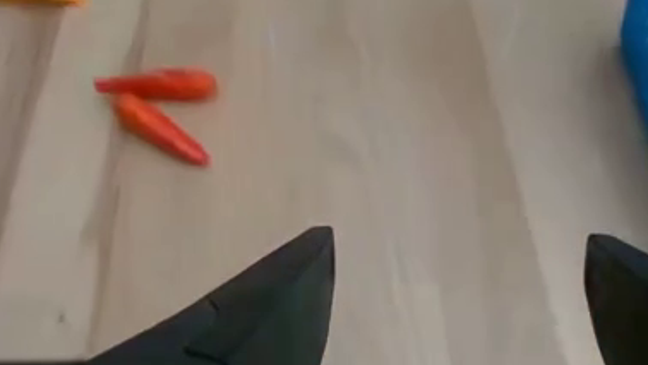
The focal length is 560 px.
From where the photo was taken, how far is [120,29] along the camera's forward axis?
12.89 inches

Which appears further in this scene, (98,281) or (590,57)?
(590,57)

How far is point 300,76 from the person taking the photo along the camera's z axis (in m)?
0.30

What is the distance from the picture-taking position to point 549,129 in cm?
27.2

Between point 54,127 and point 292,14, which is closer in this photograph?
point 54,127

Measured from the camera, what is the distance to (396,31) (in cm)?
31.3

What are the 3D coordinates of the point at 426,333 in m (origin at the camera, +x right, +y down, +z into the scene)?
(0.043, 0.062, 0.229)

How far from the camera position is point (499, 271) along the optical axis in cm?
23.8

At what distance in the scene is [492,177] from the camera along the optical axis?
0.26m

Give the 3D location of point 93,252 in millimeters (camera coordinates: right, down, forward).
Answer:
(-98, 30, 261)

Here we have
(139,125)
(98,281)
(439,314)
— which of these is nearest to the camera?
(439,314)

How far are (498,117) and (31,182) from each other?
0.743ft

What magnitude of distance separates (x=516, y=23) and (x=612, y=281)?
0.26m

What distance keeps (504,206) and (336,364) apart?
10.4 centimetres

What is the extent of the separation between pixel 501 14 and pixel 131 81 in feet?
0.68

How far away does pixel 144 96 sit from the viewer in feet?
0.98

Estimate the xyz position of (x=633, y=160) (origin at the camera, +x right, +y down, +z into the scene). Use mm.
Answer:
(156, -11, 259)

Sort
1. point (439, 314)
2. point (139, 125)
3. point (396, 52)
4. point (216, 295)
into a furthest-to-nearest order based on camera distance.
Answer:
point (396, 52)
point (139, 125)
point (439, 314)
point (216, 295)

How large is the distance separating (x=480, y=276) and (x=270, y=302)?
18.2 cm

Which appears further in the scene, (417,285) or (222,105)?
(222,105)

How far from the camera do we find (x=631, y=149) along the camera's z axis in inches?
10.33

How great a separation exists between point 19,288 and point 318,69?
0.552 ft

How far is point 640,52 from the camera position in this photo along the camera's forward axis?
263mm
